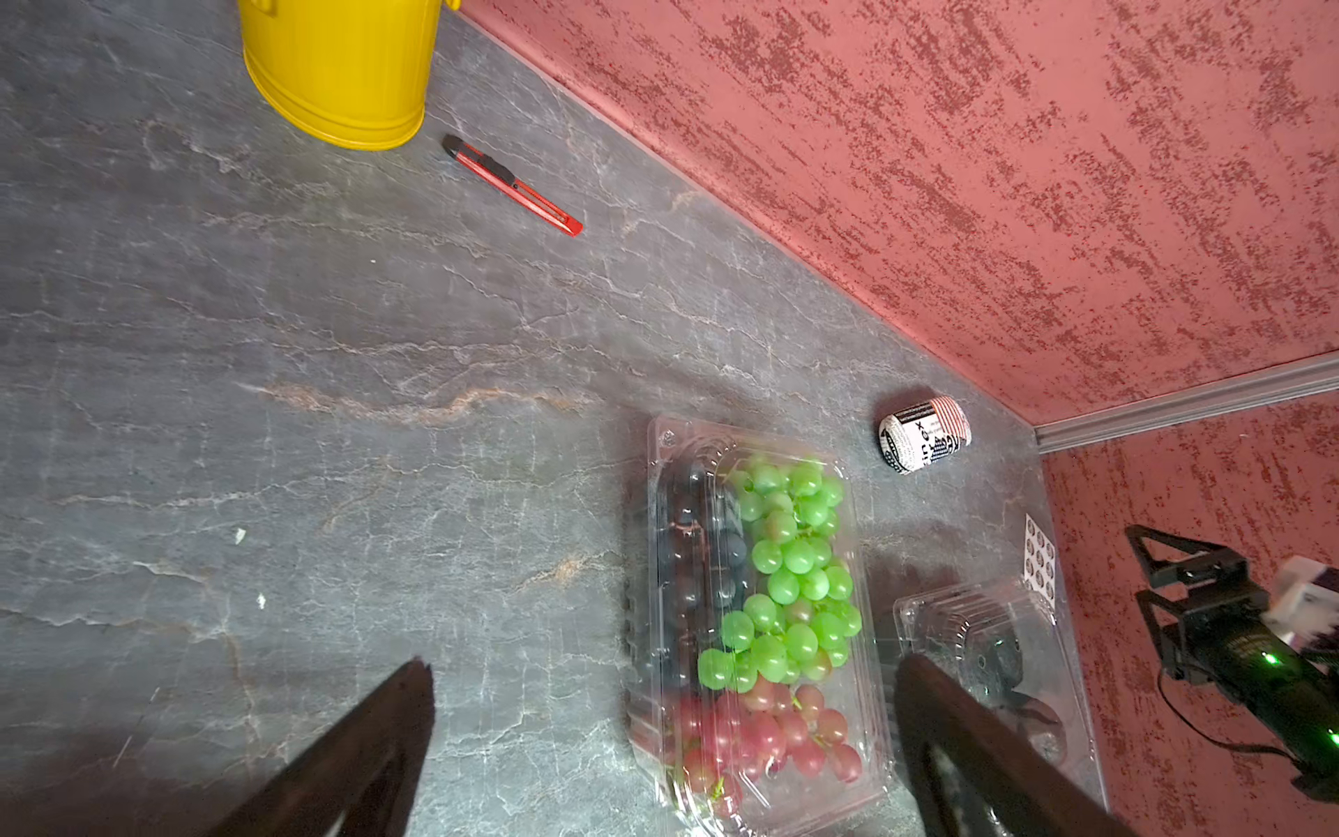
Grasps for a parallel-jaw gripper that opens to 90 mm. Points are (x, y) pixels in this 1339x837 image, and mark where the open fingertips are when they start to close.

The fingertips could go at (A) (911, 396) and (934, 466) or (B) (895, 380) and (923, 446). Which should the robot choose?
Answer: A

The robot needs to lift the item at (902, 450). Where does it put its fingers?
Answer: [[902, 400], [928, 469]]

